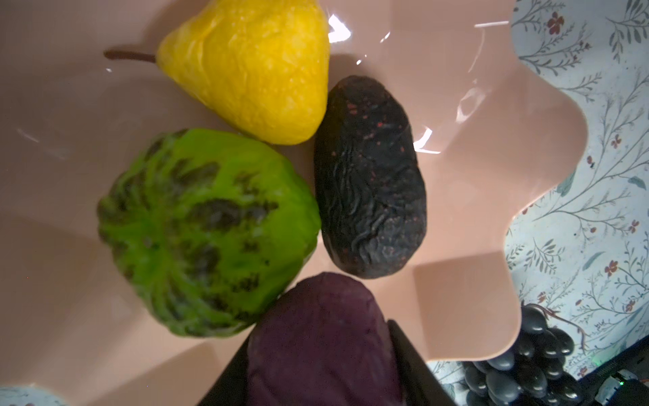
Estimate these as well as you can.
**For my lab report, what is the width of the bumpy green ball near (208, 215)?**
2.4in.

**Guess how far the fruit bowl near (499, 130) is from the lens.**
4.6in.

